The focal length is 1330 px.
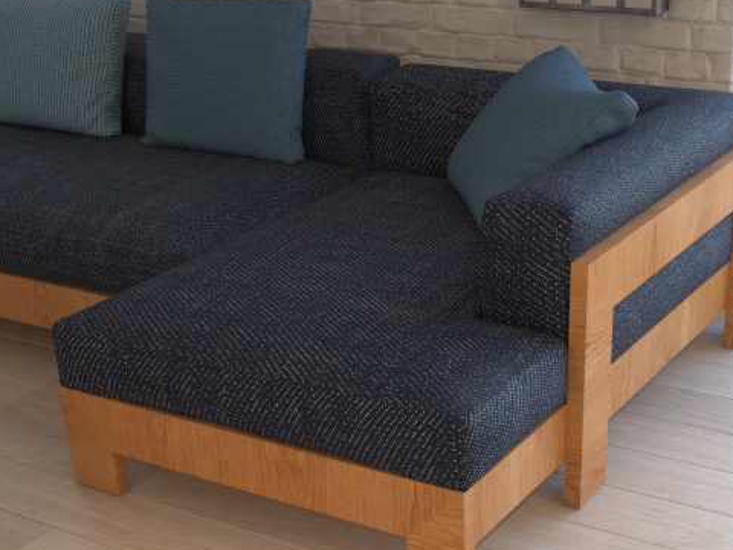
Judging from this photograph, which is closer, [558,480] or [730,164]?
[558,480]

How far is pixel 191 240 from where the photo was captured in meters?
3.25

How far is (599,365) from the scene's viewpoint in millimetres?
2678

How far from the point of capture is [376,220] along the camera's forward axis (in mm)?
3211

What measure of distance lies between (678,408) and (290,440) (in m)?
1.08

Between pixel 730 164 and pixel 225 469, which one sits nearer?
pixel 225 469

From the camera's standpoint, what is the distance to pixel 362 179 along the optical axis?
11.8 feet

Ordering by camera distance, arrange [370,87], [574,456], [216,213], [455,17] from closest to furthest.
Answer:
[574,456] < [216,213] < [370,87] < [455,17]

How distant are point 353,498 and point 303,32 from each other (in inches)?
63.1

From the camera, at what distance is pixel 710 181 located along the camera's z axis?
3.05 meters

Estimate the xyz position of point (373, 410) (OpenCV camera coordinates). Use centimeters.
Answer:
(1, 24, 240)

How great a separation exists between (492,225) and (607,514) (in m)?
0.64

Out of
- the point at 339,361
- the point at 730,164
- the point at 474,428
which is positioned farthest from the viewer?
the point at 730,164

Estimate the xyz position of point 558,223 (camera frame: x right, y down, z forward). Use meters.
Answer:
(0.36, -0.09, 2.56)

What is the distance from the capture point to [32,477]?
299 centimetres

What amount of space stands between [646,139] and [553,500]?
2.63ft

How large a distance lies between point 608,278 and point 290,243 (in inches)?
31.0

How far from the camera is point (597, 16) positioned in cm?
376

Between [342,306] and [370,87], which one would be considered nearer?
[342,306]

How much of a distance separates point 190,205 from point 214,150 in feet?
1.49

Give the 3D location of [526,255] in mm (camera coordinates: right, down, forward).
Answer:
(307, -34, 2599)

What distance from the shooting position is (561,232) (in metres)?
2.56

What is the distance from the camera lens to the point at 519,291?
103 inches
